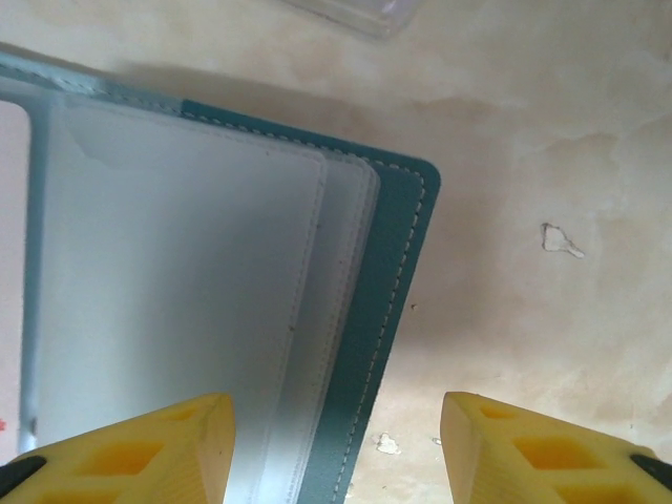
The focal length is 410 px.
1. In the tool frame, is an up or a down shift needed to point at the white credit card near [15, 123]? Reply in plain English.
Move the gripper up.
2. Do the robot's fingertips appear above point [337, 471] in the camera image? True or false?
True.
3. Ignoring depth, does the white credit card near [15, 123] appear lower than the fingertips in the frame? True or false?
False.
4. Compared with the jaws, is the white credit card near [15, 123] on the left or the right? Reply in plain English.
It's left for the white credit card near [15, 123].
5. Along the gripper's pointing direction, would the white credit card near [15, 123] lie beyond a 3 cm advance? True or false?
False
